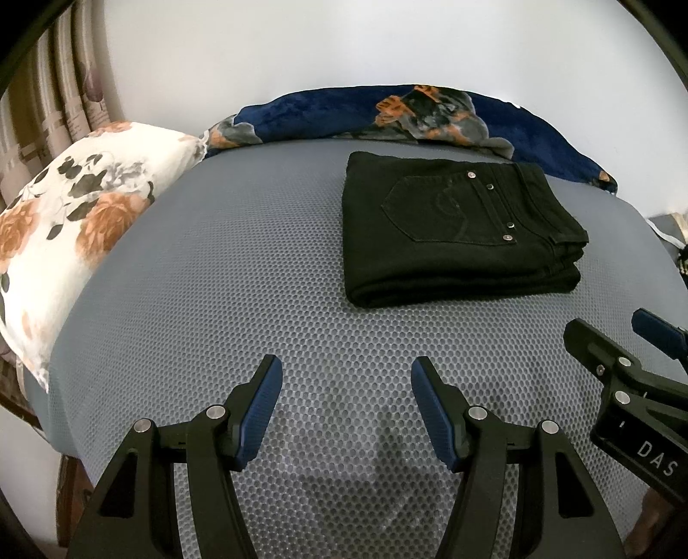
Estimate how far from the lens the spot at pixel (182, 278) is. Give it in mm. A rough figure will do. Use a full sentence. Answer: The spot at pixel (182, 278) sits 219 millimetres from the camera.
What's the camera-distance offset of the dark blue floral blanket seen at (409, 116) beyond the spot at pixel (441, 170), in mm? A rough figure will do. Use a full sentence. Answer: Depth-wise, the dark blue floral blanket seen at (409, 116) exceeds the spot at pixel (441, 170) by 152 millimetres.
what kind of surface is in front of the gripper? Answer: it's a grey surface with a fine dotted texture, next to a white wall.
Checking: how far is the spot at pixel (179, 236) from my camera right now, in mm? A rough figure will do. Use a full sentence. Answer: The camera is separated from the spot at pixel (179, 236) by 271 millimetres.
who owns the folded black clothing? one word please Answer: unknown
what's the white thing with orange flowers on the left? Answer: it looks like a pillow with a floral print.
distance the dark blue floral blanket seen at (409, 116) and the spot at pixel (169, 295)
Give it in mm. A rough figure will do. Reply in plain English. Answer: Straight-line distance, the dark blue floral blanket seen at (409, 116) to the spot at pixel (169, 295): 488 millimetres.
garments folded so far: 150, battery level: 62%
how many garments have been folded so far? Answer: 150 garments
